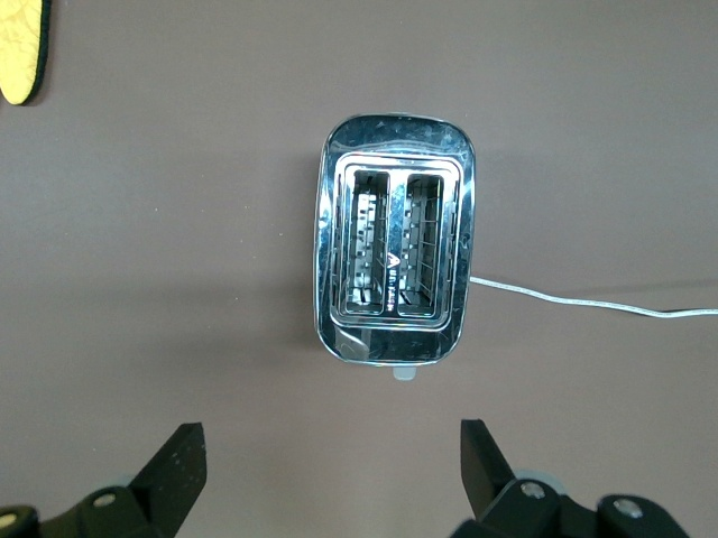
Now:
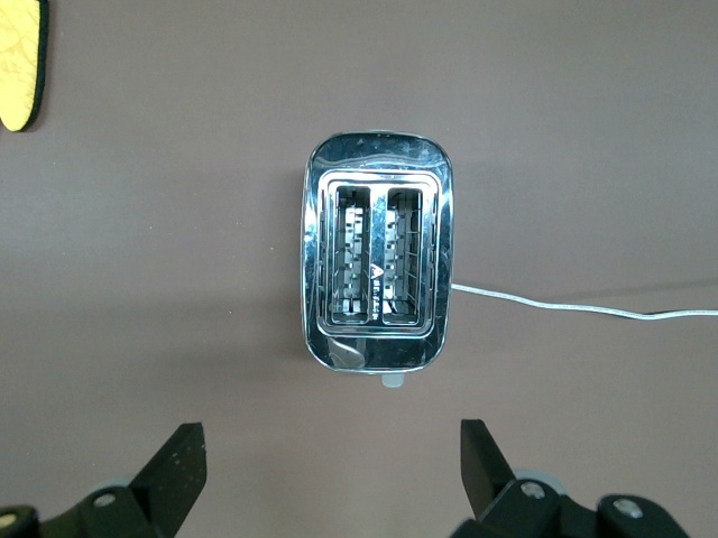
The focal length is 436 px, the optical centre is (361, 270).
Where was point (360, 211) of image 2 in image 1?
[374, 197]
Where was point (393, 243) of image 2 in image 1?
[407, 232]
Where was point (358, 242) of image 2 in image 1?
[370, 230]
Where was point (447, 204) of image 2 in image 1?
[468, 193]
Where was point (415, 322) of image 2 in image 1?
[431, 314]
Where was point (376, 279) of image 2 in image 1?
[392, 269]
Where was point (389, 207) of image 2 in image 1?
[407, 195]
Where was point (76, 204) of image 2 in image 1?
[80, 183]
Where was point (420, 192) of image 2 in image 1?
[440, 179]
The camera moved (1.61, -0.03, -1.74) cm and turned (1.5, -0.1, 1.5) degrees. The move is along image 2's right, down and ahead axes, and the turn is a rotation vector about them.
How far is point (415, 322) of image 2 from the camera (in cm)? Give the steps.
In image 1: (431, 314)
Lens distortion: small
Without the rotation = (431, 314) rotated by (-1.5, 0.1, -1.5) degrees = (433, 324)
Parallax in x = 433 - 415 = 18 px
Pixels from centre = 433 - 361 = 72 px
Depth = (focal length * move right - pixels from centre * move ahead) / parallax = (436 * 1.61 - 72 * (-1.74)) / 18 = (701.96 - (-125.28)) / 18 = 827.24 / 18 = 46.0 cm
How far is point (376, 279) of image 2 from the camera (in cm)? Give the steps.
In image 1: (392, 269)
Lens distortion: small
Without the rotation = (392, 269) rotated by (-1.5, 0.1, -1.5) degrees = (393, 280)
Parallax in x = 393 - 376 = 17 px
Pixels from centre = 393 - 361 = 32 px
Depth = (focal length * move right - pixels from centre * move ahead) / parallax = (436 * 1.61 - 32 * (-1.74)) / 17 = (701.96 - (-55.68)) / 17 = 757.64 / 17 = 44.6 cm
